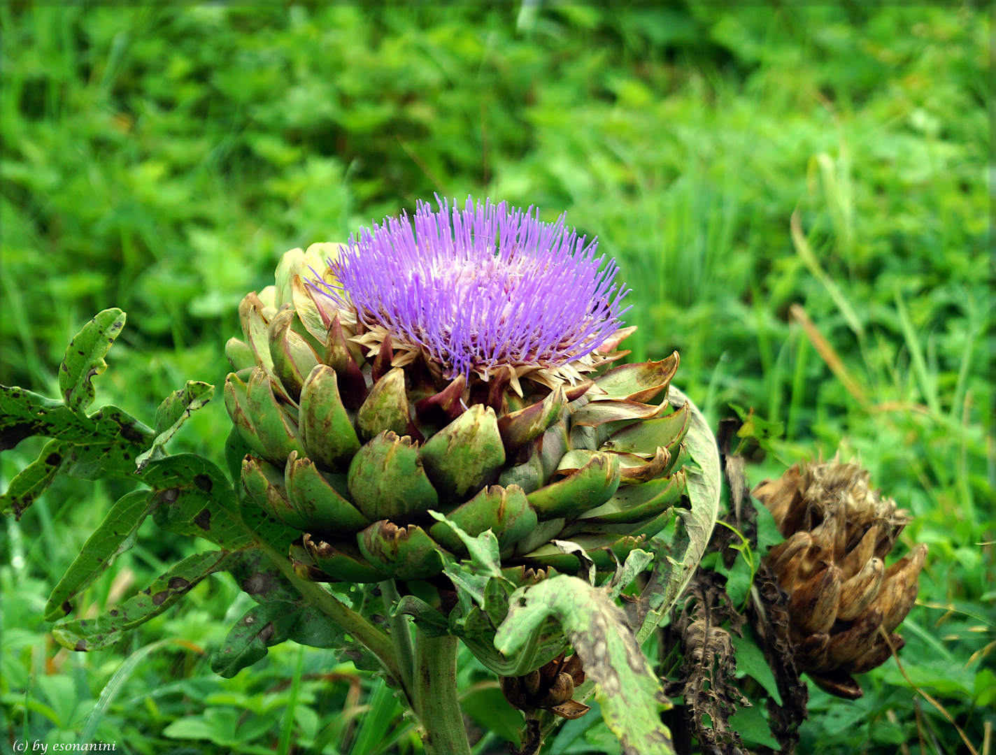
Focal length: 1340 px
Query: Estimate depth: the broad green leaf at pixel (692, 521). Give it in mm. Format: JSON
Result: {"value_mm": 395}
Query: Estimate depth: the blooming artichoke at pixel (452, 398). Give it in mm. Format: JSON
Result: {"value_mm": 359}
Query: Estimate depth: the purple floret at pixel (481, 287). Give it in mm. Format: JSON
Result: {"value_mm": 386}
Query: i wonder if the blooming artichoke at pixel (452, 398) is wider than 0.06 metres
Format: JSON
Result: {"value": true}
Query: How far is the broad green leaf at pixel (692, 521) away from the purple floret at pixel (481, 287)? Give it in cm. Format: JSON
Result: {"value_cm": 9.3}
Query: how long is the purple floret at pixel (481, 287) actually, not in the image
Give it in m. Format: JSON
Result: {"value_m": 0.083}
